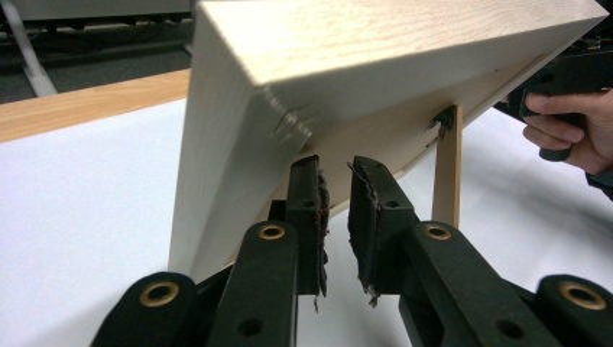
What's the depth to the surface at (521, 155)? Measure in millimetres. Answer in JSON.

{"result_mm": 423}

Going by depth from the camera, is the surface at (114, 221) the nearer one relative to the surface at (125, 168)? Answer in JSON.

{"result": true}

How far apart are the surface at (125, 168) and the surface at (566, 174) in real space, point to point? Measure in millimetres. Answer in JSON.

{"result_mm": 520}

Camera-wise, the surface at (168, 67) or the surface at (566, 174), which is closer? Answer in JSON.

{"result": "surface at (566, 174)"}

